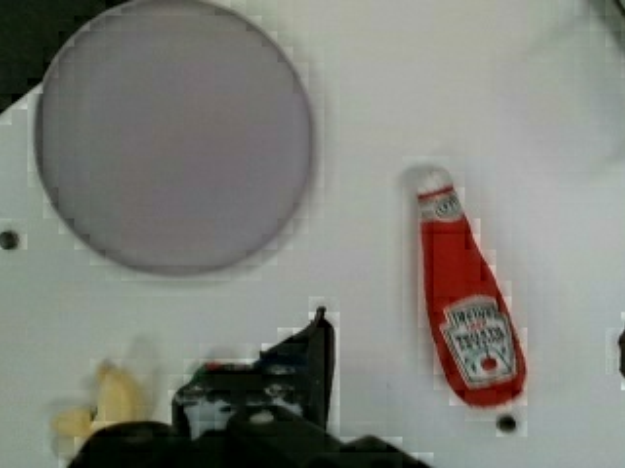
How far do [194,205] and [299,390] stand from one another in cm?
41.7

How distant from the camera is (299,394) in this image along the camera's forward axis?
11.3 centimetres

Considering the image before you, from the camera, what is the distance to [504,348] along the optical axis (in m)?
0.50

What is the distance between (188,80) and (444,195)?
235 millimetres

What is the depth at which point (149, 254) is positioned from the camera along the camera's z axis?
520 millimetres

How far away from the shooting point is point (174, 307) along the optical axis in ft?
1.77

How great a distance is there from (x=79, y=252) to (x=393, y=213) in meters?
0.27

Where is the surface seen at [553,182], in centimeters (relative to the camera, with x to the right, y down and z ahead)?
(21.3, -4.6, 52.0)

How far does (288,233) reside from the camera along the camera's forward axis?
20.86 inches

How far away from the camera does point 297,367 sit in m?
0.12

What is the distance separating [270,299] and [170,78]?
20.3 centimetres

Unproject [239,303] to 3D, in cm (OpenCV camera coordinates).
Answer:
(-6.4, 6.1, 53.8)

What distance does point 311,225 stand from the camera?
0.53 m

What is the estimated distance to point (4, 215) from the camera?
0.53 meters

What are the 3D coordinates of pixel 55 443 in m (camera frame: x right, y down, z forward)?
(-0.220, 0.181, 0.541)

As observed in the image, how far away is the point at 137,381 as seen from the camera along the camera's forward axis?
54.4cm

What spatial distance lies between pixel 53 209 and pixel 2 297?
0.09 metres

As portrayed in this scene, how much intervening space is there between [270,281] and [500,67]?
0.28 m
